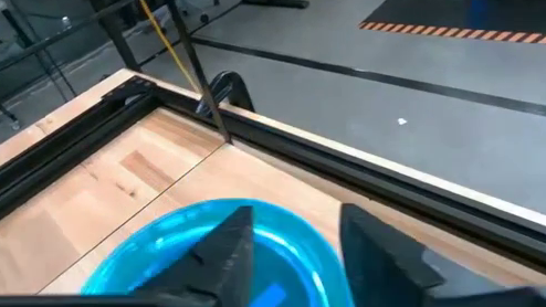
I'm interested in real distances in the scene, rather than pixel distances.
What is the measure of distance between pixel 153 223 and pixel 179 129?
209 millimetres

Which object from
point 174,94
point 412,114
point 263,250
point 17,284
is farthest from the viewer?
point 412,114

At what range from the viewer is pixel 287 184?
10.40 inches

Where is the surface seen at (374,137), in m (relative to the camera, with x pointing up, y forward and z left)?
(0.071, 1.608, -0.448)

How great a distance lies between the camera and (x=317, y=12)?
2712 millimetres

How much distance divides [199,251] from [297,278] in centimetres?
13.3

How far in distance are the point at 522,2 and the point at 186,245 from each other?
2589 millimetres

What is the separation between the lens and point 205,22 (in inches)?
120.33

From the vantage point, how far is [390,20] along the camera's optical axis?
7.640 feet

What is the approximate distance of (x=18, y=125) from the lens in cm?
243.5

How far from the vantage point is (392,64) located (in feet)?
6.478

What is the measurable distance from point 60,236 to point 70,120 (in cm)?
18.5

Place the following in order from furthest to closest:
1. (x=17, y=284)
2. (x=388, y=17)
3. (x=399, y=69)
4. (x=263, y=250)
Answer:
(x=388, y=17), (x=399, y=69), (x=17, y=284), (x=263, y=250)

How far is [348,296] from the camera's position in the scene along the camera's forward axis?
17.4 centimetres

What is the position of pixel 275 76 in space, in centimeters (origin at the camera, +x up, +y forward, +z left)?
(46.5, 218.6, -1.6)

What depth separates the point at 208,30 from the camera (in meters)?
2.969

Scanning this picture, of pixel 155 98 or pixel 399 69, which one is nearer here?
pixel 155 98

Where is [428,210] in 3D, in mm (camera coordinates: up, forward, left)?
(-39, 248, -106)

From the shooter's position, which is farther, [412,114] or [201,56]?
[201,56]

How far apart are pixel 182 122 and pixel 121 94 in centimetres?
11.6

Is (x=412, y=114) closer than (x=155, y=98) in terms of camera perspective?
No

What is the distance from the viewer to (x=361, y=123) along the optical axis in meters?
1.692

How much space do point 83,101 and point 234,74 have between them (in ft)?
0.838
